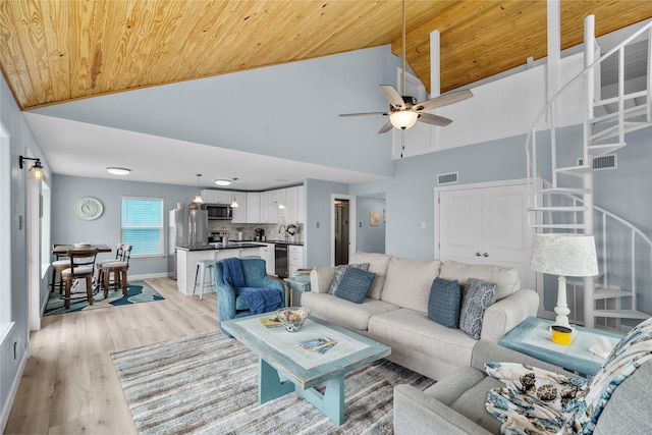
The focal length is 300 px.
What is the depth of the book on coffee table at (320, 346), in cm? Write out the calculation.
Opposite edges: (299, 344), (335, 344)
Actual size: about 26.5 cm
Apparent size = 335 - 299 = 36 px
Distance = focal length * actual size / apparent size = 300 * 26.5 / 36 = 220.8 cm
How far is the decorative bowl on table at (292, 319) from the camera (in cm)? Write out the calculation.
Opposite edges: (276, 314), (308, 314)
Actual size: about 26.3 cm
Apparent size = 308 - 276 = 32 px
Distance = focal length * actual size / apparent size = 300 * 26.3 / 32 = 246.6 cm
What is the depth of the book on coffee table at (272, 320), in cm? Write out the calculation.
Opposite edges: (259, 318), (282, 325)
Actual size: about 21.2 cm
Apparent size = sqrt((282 - 259)^2 + (325 - 318)^2) = 24 px
Distance = focal length * actual size / apparent size = 300 * 21.2 / 24 = 265.0 cm
